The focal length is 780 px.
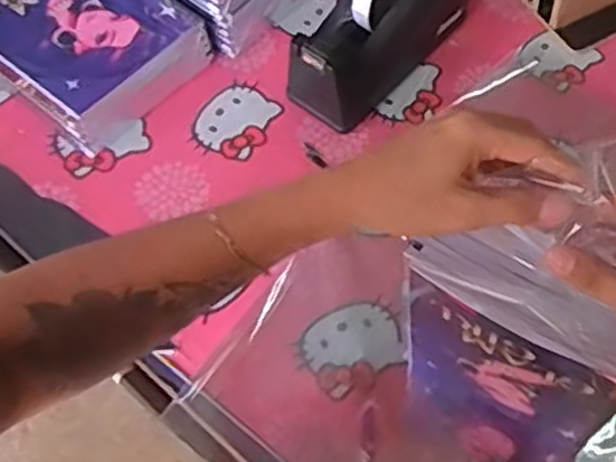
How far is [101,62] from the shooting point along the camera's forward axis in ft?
2.49

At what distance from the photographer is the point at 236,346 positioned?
0.66 metres

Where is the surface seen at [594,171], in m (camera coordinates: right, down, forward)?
(0.167, -0.034, 0.436)

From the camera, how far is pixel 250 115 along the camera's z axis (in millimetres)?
785

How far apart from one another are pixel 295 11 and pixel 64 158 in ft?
0.91

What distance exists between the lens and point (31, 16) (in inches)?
30.92

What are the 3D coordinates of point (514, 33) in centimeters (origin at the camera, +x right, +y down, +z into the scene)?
(22.2, -21.3, 80.8)

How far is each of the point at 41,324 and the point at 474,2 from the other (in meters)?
0.58

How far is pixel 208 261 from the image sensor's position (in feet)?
1.47

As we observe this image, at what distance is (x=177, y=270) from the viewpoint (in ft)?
1.47

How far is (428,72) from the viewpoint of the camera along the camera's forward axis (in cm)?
78.9

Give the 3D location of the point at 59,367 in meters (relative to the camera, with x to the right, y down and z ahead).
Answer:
(-0.130, 0.072, 0.459)

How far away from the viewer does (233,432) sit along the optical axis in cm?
64.2

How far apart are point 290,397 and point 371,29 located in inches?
13.38

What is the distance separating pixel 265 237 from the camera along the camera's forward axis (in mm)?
447

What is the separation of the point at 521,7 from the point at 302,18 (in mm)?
240

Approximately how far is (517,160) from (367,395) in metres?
0.28

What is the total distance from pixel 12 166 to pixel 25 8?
0.15m
